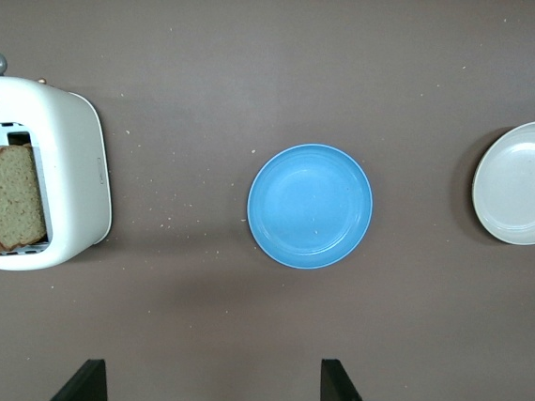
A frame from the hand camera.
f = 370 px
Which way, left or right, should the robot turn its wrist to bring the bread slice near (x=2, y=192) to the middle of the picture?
left

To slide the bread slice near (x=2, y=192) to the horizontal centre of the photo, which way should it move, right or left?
right

